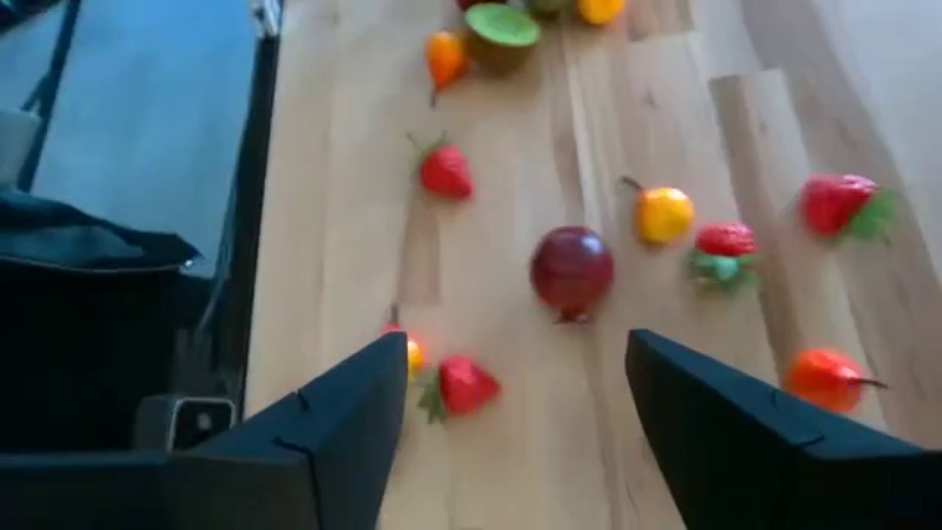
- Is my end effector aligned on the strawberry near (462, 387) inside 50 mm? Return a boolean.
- false
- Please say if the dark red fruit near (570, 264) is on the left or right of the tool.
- right
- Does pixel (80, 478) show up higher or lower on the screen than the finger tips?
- lower
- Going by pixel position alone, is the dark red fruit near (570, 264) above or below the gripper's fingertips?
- above
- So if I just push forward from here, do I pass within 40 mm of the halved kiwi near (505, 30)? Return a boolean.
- false
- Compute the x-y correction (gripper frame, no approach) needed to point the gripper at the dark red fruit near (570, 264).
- right: 36 mm; down: 31 mm
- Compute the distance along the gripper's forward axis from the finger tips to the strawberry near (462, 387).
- approx. 120 mm
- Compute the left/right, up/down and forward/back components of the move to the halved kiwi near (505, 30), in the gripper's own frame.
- right: 5 mm; up: 90 mm; forward: 249 mm
